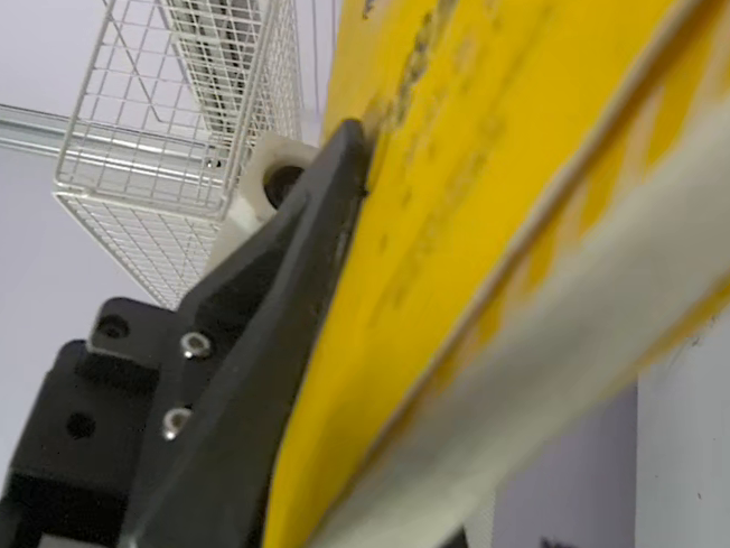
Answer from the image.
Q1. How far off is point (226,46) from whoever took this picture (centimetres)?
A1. About 48.5 centimetres from the camera.

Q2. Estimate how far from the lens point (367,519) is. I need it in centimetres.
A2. Point (367,519) sits about 9.3 centimetres away.

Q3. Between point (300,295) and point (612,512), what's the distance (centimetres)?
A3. Around 65.6 centimetres.

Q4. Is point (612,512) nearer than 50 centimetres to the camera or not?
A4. nope

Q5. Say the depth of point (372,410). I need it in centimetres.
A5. Estimated at 8.8 centimetres.

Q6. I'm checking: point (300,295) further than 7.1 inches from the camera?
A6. nope

